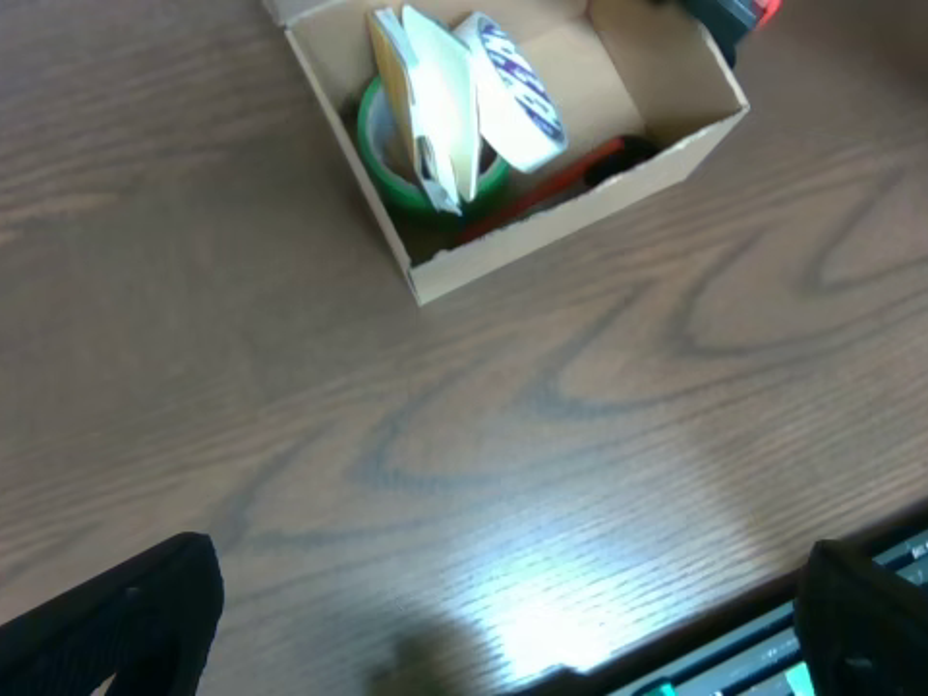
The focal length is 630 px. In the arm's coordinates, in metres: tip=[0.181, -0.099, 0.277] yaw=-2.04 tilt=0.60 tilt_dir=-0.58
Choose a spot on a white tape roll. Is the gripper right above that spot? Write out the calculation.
White tape roll: pixel (521, 122)
Spot straight below the gripper: (466, 470)
Gap right in the image ≈ 0.023 m
Gap up in the image ≈ 0.182 m
Image right, in the arm's axes = (cos(yaw), sin(yaw)) = (cos(-2.04), sin(-2.04)) = (-0.452, -0.892)
Image up, in the arm's axes = (-sin(yaw), cos(yaw)) = (0.892, -0.452)
Move = gap right × image right + gap up × image up = 0.023 × (-0.452, -0.892) + 0.182 × (0.892, -0.452) = (0.152, -0.103) m
Target = tip + move = (0.181, -0.099) + (0.152, -0.103) = (0.333, -0.202) m
Length of the move = √(0.152² + (-0.103)²) = 0.184 m
Lined up (within 0.02 m)? 0.184 ≥ 0.02, so no
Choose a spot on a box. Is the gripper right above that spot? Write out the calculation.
Box: pixel (623, 55)
Spot straight below the gripper: (466, 470)
Gap right in the image ≈ 0.095 m
Gap up in the image ≈ 0.262 m
Image right, in the arm's axes = (cos(yaw), sin(yaw)) = (cos(-2.04), sin(-2.04)) = (-0.452, -0.892)
Image up, in the arm's axes = (-sin(yaw), cos(yaw)) = (0.892, -0.452)
Move = gap right × image right + gap up × image up = 0.095 × (-0.452, -0.892) + 0.262 × (0.892, -0.452) = (0.191, -0.203) m
Target = tip + move = (0.181, -0.099) + (0.191, -0.203) = (0.372, -0.302) m
Length of the move = √(0.191² + (-0.203)²) = 0.279 m
Lined up (within 0.02 m)? 0.279 ≥ 0.02, so no
